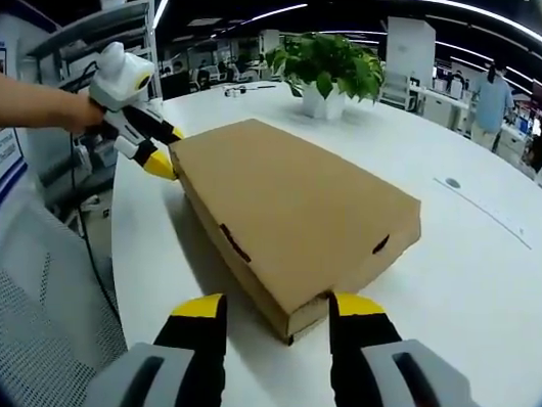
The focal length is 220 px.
how far away is the point at <305, 270> from the camera in this shot 0.116 m
Depth to the point at <172, 253>, please. 0.247 m
please estimate depth for the point at <425, 61> 3.288 m
Can you tell if the point at <140, 184> is more than 0.2 m away from the camera? yes
In this picture, how far from the camera is the point at <297, 263>? 0.121 m
